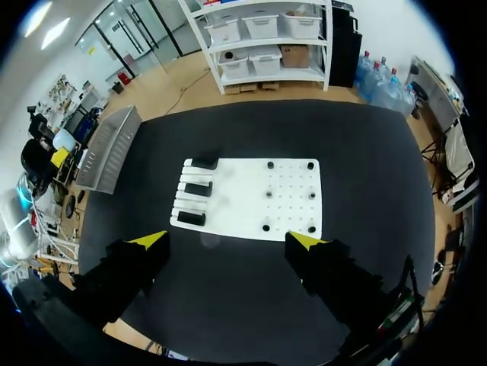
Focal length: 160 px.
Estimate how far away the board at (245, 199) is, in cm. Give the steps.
Physical size ≈ 15.6 cm
Edge pixels: (245, 158), (245, 238)
Size in pixels = 238 - 158 = 80 px
Depth = focal length · physical size / size in pixels = 160 · 15.6 / 80 = 31.2 cm
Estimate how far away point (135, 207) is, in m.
0.365
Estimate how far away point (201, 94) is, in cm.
175.0
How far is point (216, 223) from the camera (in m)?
0.293
